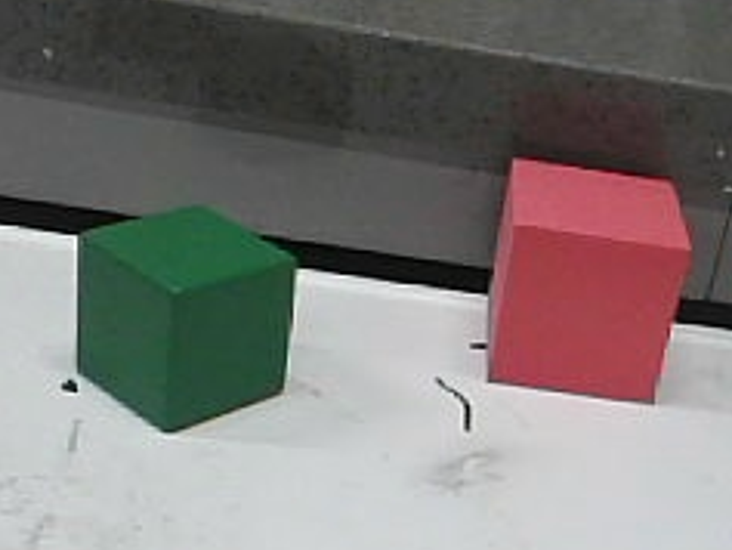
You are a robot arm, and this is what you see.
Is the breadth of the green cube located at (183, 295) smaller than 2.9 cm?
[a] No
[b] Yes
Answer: [a]
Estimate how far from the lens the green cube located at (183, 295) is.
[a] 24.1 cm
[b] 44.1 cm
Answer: [b]
